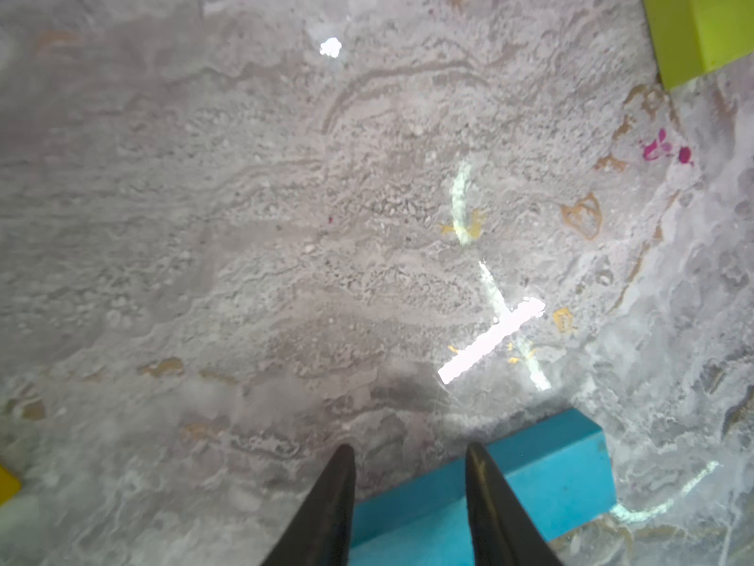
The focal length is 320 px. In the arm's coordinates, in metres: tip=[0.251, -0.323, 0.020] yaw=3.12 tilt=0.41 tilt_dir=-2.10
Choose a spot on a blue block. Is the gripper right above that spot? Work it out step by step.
Blue block: pixel (410, 525)
Going straight down, the gripper lands at: (404, 435)
Gap right in the image ≈ -0.001 m
Gap up in the image ≈ -0.018 m
Image right, in the arm's axes = (cos(yaw), sin(yaw)) = (cos(3.12), sin(3.12)) = (-1.000, 0.022)
Image up, in the arm's axes = (-sin(yaw), cos(yaw)) = (-0.022, -1.000)
Move = gap right * image right + gap up * image up = -0.001 * (-1.000, 0.022) + (-0.018) * (-0.022, -1.000) = (0.001, 0.018) m
Target = tip + move = (0.251, -0.323) + (0.001, 0.018) = (0.252, -0.305) m
Distance to move = sqrt(0.001^2 + 0.018^2) = 0.018 m
Lined up (within 0.02 m)? 0.018 < 0.02, so yes
